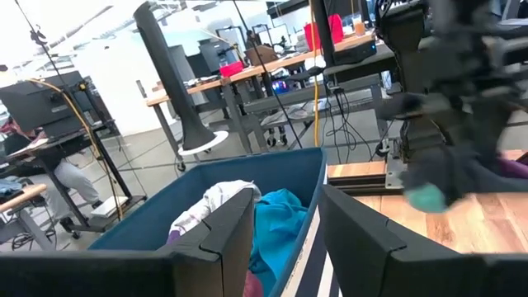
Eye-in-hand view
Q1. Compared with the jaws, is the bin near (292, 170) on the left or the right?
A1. right

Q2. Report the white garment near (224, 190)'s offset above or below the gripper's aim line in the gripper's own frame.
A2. down 11.1 cm

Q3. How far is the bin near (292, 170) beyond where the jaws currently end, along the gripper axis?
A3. 29.3 cm

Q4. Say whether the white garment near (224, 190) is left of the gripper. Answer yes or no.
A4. yes

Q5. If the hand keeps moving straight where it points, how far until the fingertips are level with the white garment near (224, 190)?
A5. 21.3 cm

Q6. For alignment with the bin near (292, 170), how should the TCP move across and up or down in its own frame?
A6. right 3.0 cm, down 11.9 cm

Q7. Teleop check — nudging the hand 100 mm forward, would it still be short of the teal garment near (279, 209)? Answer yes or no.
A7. yes

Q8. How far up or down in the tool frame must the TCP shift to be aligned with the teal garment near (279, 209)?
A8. down 14.3 cm

